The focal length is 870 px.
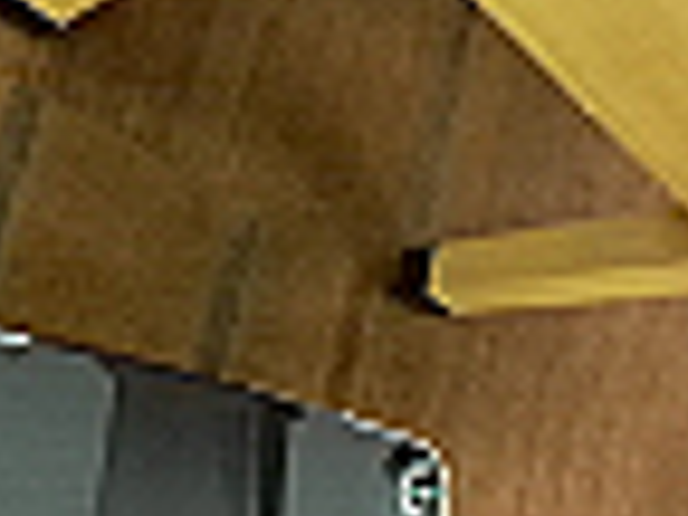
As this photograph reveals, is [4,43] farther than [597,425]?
No

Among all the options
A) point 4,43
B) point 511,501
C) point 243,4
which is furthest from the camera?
point 511,501

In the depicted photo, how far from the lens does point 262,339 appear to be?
114.0cm

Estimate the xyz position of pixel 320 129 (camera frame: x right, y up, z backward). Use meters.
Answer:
(-0.036, 0.181, -1.234)

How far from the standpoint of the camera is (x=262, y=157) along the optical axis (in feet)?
3.819

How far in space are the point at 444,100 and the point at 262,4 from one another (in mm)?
361

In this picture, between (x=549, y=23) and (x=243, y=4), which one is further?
(x=243, y=4)

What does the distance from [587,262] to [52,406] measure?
67.3cm

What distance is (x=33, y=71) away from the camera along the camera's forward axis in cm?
96.1

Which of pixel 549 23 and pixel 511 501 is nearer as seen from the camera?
pixel 549 23

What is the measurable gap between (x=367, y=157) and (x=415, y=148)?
0.103 metres

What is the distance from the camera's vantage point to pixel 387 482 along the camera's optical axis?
2.909 feet

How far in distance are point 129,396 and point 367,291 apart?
0.572 meters

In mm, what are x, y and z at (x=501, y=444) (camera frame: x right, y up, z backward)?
(258, -309, -1434)

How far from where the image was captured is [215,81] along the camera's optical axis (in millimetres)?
1126

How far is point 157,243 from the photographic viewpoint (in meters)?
1.049

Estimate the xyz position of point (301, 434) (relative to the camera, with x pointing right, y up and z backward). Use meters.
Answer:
(-0.042, -0.171, -0.826)

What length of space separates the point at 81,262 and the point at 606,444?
1.070m

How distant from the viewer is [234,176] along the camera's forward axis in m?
1.131

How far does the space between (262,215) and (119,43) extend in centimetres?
28.3

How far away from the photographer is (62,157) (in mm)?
975

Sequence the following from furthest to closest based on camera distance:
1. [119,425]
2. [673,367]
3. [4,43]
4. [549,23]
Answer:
[673,367], [4,43], [119,425], [549,23]

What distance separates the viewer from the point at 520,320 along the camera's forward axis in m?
1.491
